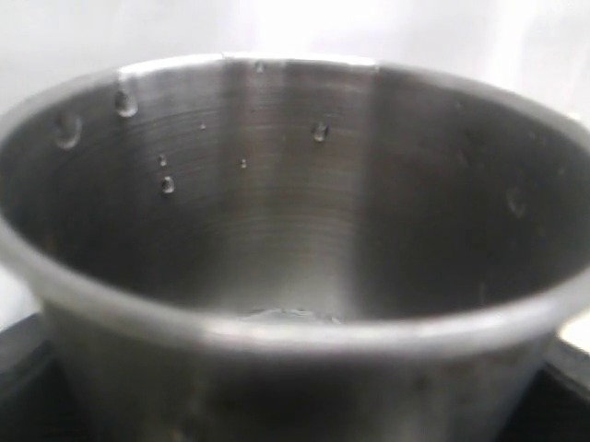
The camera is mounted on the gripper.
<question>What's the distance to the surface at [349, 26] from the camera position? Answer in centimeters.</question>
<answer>approximately 22.9 centimeters</answer>
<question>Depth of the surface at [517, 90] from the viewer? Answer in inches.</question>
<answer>approximately 12.2 inches</answer>
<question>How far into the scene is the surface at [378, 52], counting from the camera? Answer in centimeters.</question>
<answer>approximately 24.5 centimeters</answer>
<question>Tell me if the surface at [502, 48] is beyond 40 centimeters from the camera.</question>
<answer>no</answer>
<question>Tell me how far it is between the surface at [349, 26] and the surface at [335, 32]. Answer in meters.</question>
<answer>approximately 0.009 meters</answer>
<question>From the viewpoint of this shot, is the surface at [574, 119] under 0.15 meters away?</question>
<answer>no</answer>
